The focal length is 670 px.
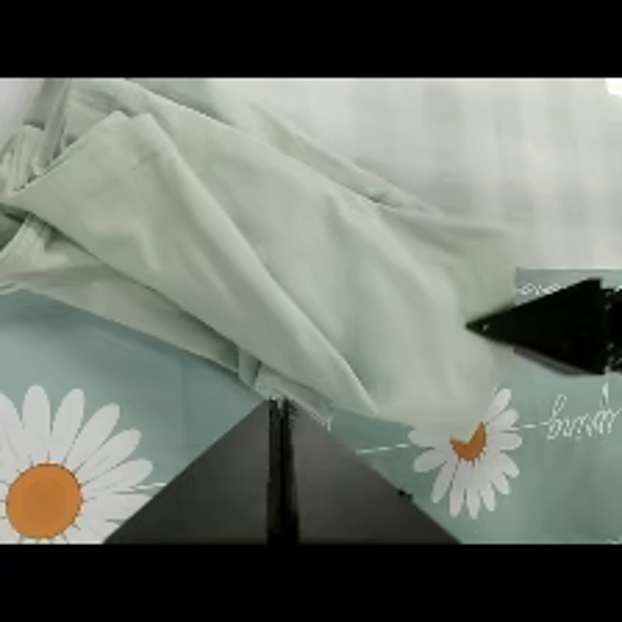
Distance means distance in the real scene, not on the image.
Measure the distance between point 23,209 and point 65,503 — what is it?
157 millimetres

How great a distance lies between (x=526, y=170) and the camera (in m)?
0.59

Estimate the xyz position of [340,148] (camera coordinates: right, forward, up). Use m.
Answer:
(0.036, 0.481, 0.125)

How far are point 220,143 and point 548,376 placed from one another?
0.35 m

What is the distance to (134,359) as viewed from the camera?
381mm

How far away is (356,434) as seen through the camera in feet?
1.49

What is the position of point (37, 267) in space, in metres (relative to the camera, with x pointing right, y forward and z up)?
(-0.136, 0.360, 0.029)

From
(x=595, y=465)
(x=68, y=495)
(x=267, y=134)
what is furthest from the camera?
(x=595, y=465)

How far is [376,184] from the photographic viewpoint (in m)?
0.49

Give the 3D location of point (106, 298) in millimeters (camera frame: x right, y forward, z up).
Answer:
(-103, 377, 13)

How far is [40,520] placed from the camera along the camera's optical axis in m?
0.34

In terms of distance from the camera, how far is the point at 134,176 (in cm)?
36.7

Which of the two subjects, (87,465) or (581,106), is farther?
(581,106)

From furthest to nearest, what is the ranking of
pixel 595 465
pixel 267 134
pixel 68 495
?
pixel 595 465 > pixel 267 134 > pixel 68 495

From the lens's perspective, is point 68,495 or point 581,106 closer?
point 68,495

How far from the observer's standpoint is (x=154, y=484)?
0.38 m

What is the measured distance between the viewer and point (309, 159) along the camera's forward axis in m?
0.46

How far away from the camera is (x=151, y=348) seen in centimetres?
38.7

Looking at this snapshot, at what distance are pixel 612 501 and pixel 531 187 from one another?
28.7cm

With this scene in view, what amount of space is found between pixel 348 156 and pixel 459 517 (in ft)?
0.91

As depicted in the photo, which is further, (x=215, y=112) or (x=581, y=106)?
(x=581, y=106)

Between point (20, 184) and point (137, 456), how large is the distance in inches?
6.38

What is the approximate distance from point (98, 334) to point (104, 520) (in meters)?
0.10
